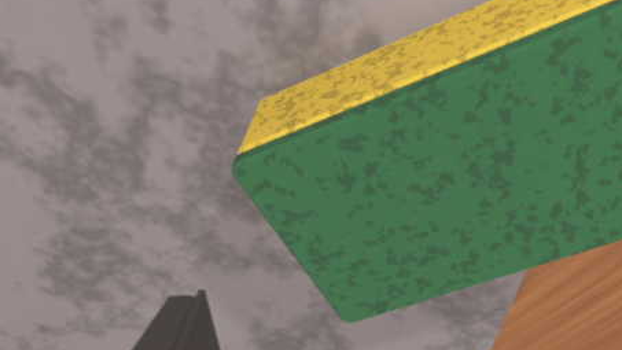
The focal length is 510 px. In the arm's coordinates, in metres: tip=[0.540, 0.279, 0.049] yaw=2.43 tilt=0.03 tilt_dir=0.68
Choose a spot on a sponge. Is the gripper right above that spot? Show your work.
Sponge: pixel (470, 147)
Going straight down, the gripper lands at: (415, 194)
Error right in the picture ≈ 0.012 m
Error up in the picture ≈ 0.015 m
Picture right, in the arm's axes = (cos(yaw), sin(yaw)) = (cos(2.43), sin(2.43)) = (-0.757, 0.653)
Picture up, in the arm's axes = (-sin(yaw), cos(yaw)) = (-0.653, -0.757)
Move = error right × picture right + error up × picture up = 0.012 × (-0.757, 0.653) + 0.015 × (-0.653, -0.757) = (-0.019, -0.004) m
Target = tip + move = (0.540, 0.279) + (-0.019, -0.004) = (0.521, 0.275) m
Distance to move = √((-0.019)² + (-0.004)²) = 0.019 m
Lined up (within 0.02 m)? 0.019 < 0.02, so yes
